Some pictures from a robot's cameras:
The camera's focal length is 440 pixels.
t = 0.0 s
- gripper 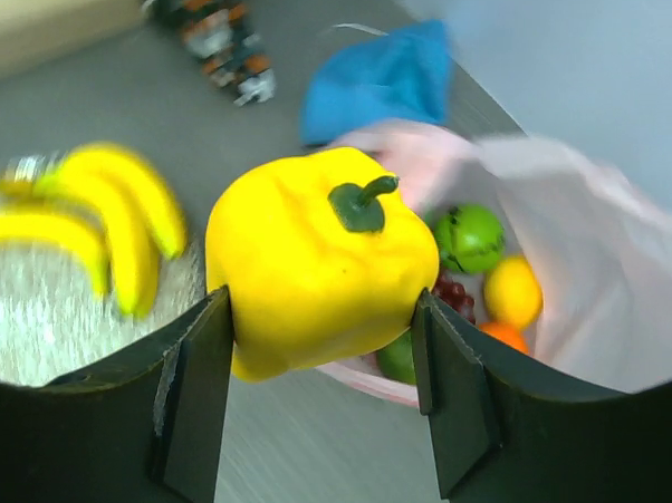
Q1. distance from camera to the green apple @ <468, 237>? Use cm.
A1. 45.8 centimetres

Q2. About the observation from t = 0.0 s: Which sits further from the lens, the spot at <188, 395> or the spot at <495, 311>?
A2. The spot at <495, 311>

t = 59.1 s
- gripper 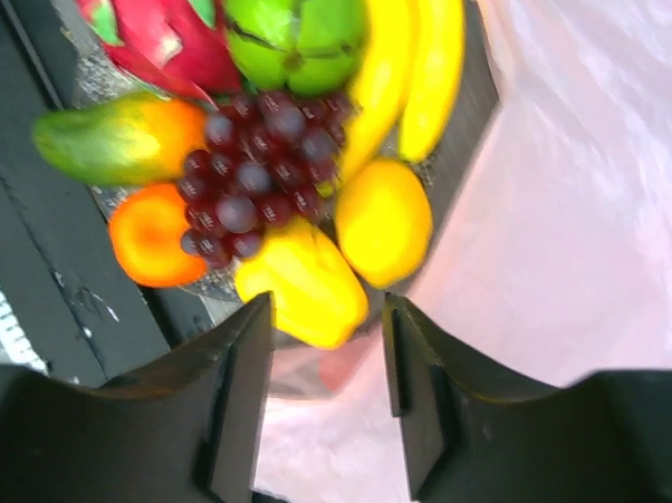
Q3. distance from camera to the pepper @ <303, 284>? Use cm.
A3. 27.6 centimetres

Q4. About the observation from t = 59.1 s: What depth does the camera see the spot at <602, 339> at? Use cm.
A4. 24.2 centimetres

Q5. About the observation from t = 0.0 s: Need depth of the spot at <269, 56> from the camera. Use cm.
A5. 58.3 centimetres

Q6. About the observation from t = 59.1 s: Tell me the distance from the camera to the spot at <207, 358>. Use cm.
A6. 8.4 centimetres

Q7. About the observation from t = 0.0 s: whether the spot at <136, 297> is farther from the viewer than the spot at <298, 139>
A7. No

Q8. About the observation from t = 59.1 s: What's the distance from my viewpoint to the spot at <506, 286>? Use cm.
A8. 24.2 centimetres

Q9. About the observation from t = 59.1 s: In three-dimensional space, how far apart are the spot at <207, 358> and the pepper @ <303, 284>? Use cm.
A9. 19.2 centimetres

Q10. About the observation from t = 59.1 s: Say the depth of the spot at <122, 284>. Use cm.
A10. 36.1 centimetres

